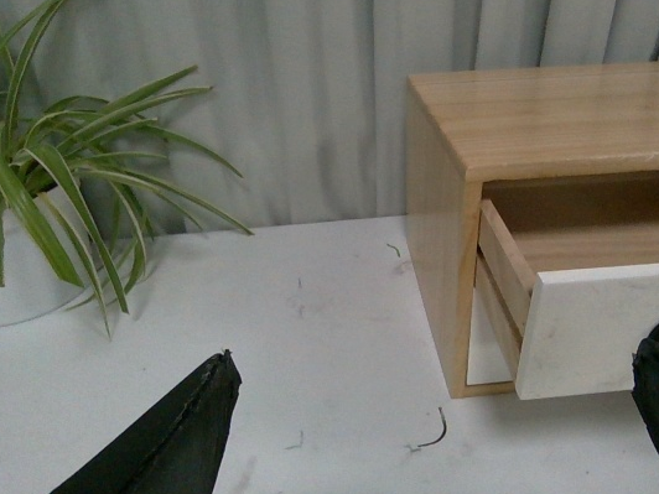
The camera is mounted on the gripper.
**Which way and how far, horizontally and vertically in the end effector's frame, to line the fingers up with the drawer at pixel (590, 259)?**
right: 136 millimeters; down: 108 millimeters

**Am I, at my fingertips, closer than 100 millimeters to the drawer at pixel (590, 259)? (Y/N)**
N

